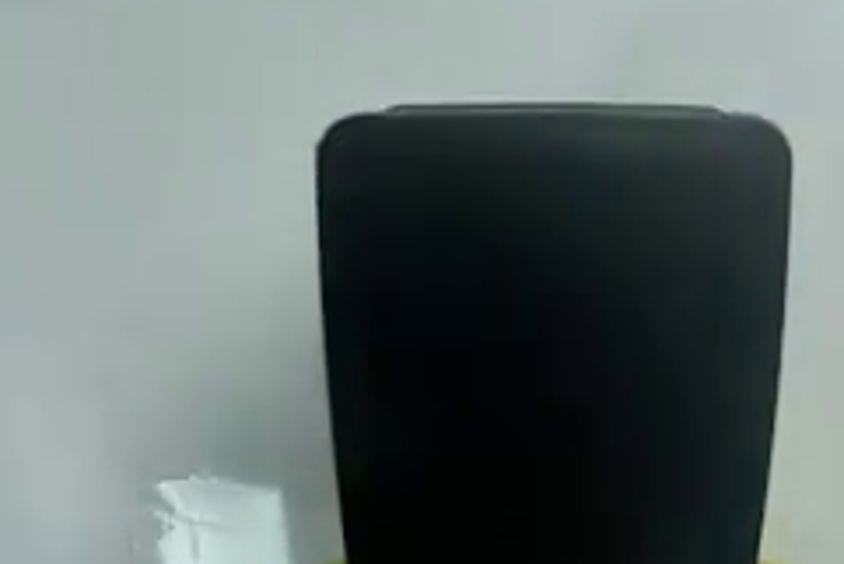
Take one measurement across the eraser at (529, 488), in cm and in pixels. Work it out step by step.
Actual size ≈ 4.9 cm
Opposite edges: (341, 488), (765, 488)
Size in pixels = 765 - 341 = 424 px
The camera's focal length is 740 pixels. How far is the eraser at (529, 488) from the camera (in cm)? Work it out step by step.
Distance from the camera = focal length × actual size / size in pixels = 740 × 4.9 / 424 = 8.6 cm
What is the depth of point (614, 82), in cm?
12.9
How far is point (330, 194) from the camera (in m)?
0.075
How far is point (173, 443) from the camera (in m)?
0.152
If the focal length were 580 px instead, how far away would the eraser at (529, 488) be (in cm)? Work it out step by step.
Distance from the camera = focal length × actual size / size in pixels = 580 × 4.9 / 424 = 6.7 cm
